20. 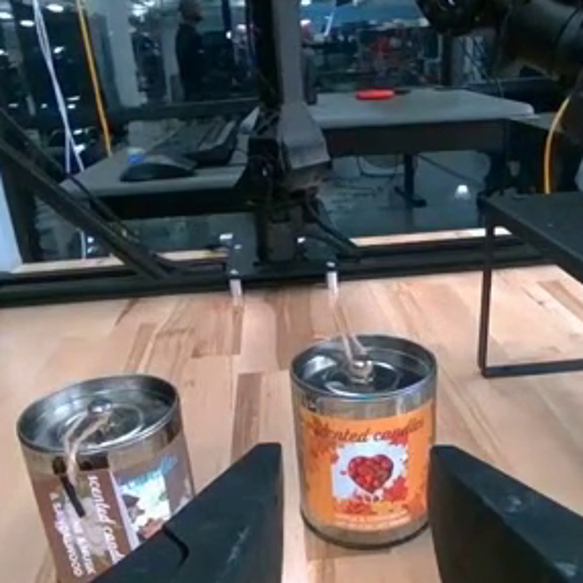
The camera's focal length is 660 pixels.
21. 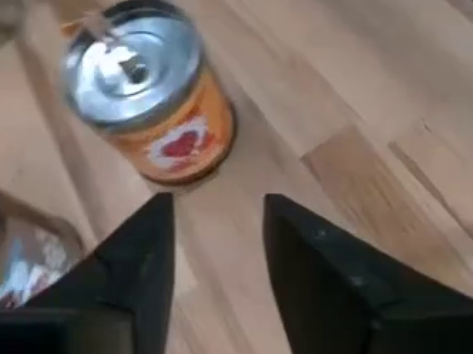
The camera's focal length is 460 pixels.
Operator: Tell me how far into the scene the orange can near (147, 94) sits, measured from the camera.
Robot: Approximately 221 mm.
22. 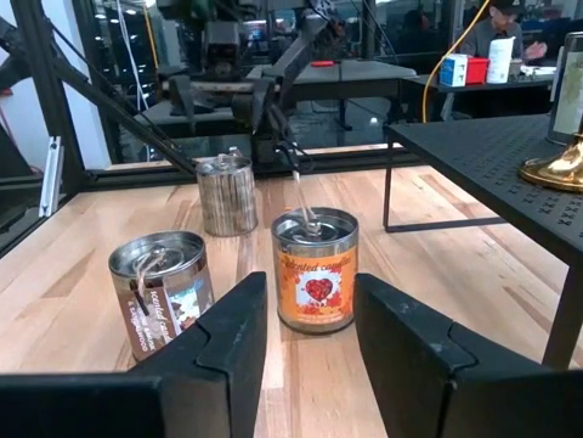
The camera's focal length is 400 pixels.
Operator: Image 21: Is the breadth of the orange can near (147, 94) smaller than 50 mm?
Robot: no
